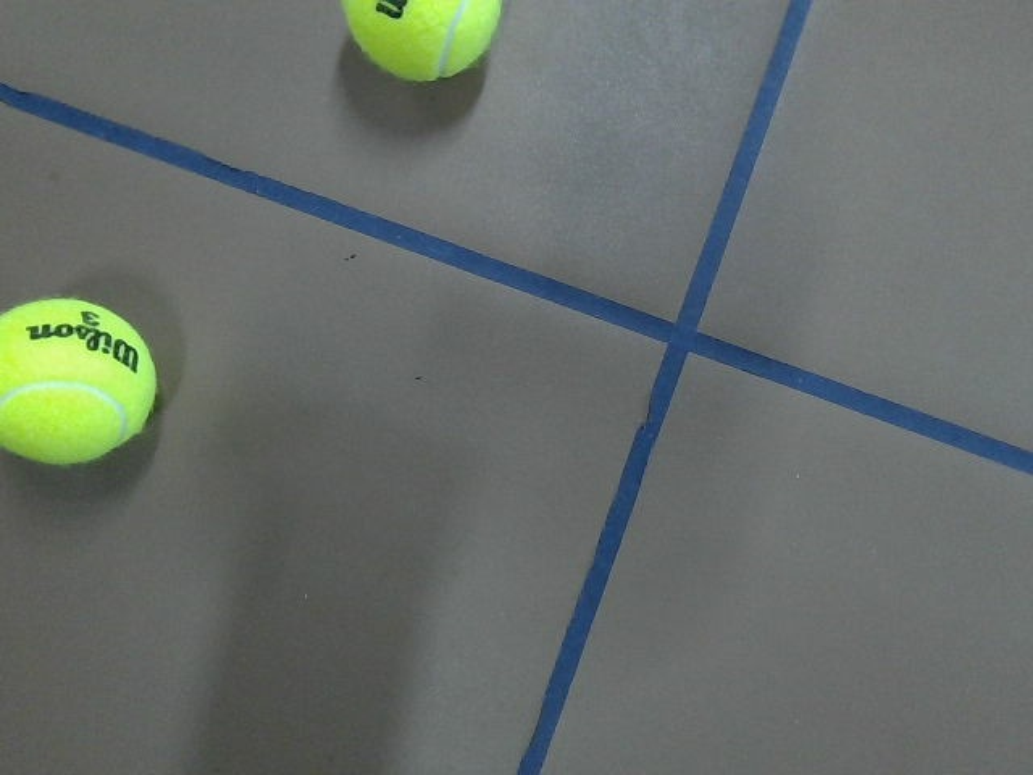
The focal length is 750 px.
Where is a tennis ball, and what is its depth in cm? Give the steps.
Pixel: (76, 367)
Edge pixels: (78, 301), (78, 462)
Apparent size = 462 - 301 = 161 px
Physical size: about 6.5 cm
Distance = focal length * physical size / apparent size = 750 * 6.5 / 161 = 30.3 cm
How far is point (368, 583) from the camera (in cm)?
34.4
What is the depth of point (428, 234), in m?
0.351
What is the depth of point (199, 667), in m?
0.341
